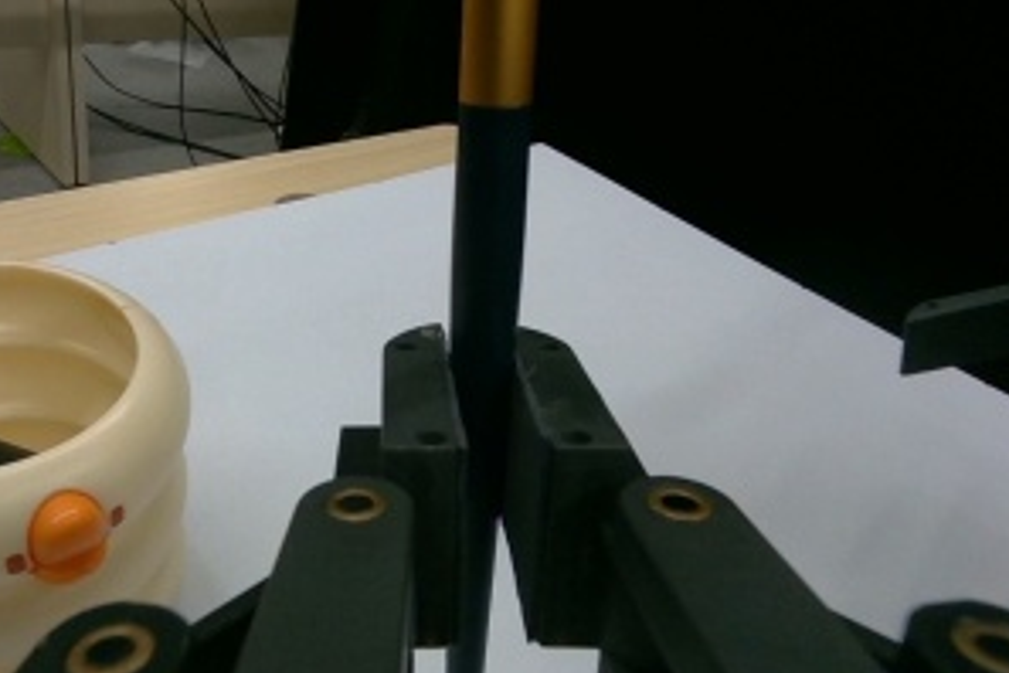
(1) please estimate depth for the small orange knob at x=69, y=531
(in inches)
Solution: 6.3 in
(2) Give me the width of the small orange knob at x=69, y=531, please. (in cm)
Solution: 1.6 cm
